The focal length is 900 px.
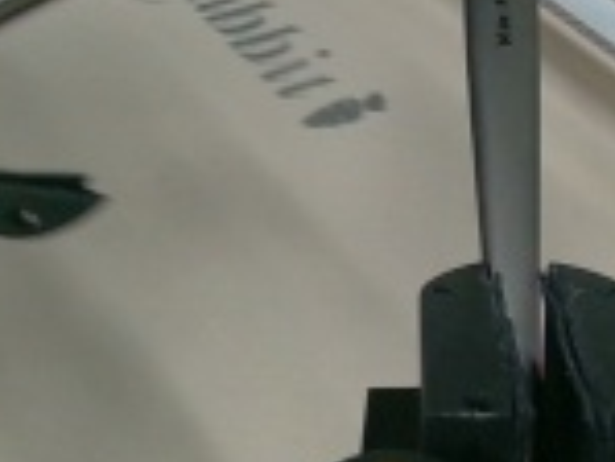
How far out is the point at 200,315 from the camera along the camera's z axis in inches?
7.76

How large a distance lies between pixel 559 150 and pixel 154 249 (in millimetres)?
94

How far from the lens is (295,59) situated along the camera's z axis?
234 mm

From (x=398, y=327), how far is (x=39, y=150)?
0.108 metres

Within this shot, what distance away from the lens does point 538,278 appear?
0.324 feet

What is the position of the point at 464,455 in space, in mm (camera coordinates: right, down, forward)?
(13, 19, 73)

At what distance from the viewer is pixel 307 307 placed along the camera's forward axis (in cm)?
19.2

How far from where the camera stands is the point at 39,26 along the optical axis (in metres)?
0.265

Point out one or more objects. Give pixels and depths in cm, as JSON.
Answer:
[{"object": "metal utensil", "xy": [505, 96], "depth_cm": 12.5}]

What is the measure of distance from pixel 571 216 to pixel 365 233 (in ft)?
0.148

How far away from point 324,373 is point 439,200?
47mm

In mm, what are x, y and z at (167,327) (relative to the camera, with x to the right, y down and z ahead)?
(-29, 21, 197)

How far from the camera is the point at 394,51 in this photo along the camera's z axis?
0.747ft

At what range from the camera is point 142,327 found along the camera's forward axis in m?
0.199

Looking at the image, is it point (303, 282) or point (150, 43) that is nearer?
point (303, 282)

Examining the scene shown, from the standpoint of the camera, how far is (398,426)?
0.086 m

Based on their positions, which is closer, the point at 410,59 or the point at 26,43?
the point at 410,59

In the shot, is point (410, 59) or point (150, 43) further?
point (150, 43)
